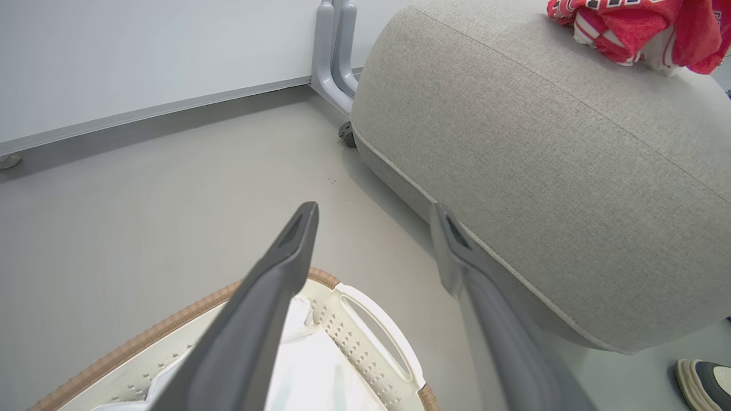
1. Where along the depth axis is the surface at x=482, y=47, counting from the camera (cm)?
Approx. 33 cm
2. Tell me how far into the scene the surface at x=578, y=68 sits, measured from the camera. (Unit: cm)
Approx. 30 cm
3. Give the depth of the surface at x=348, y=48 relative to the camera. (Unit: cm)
Approx. 67 cm
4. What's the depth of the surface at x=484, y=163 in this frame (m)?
Approx. 0.35 m
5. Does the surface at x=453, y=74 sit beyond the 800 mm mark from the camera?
No
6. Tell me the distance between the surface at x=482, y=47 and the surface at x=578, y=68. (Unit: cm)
Approx. 11 cm
